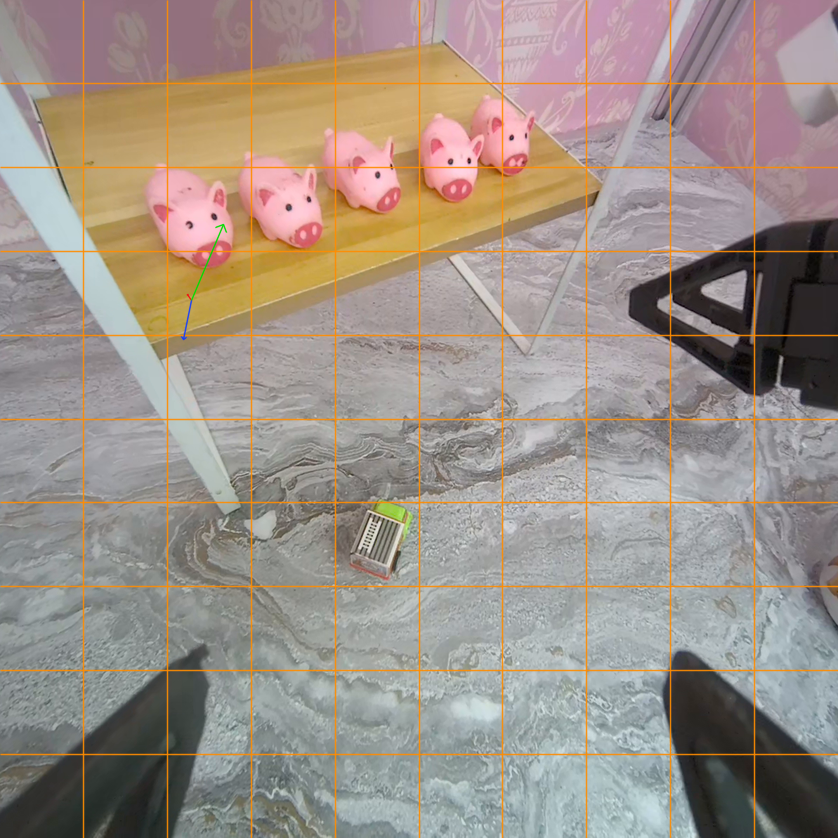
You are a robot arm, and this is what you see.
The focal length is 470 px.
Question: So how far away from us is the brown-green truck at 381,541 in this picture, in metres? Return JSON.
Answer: {"estimate_m": 0.299}

